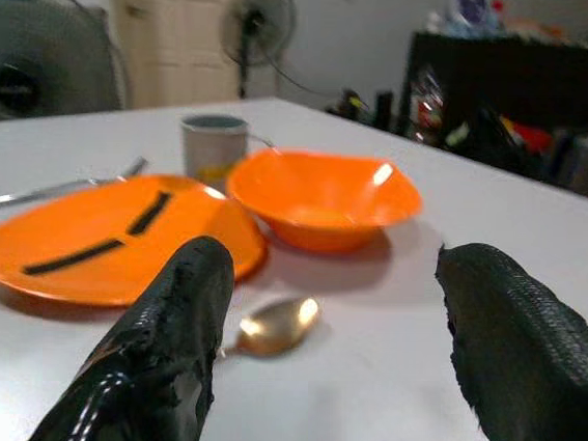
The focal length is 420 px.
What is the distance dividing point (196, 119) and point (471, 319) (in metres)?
0.478

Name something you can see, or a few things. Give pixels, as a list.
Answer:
- fan (254, 24)

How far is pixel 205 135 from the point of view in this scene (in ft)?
1.543

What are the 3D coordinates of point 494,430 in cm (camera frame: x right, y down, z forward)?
(3.6, 3.8, 7.3)

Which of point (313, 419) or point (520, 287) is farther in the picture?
point (313, 419)

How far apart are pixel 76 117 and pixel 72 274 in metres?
0.562

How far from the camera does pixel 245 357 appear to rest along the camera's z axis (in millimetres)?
277

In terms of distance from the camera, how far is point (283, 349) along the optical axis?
0.935 feet

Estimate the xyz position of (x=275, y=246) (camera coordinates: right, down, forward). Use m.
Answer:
(-0.018, 0.025, 0.400)

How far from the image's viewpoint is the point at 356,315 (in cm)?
32.0

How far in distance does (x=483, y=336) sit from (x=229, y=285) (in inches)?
2.25

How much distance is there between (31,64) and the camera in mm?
924

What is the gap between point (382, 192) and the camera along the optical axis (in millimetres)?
446

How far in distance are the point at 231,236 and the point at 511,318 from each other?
1.138 feet

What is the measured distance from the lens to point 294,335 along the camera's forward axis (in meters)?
0.294

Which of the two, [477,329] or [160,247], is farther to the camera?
[160,247]

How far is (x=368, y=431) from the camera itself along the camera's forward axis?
23.1 centimetres

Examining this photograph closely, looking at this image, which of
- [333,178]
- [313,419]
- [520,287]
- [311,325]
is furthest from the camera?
[333,178]
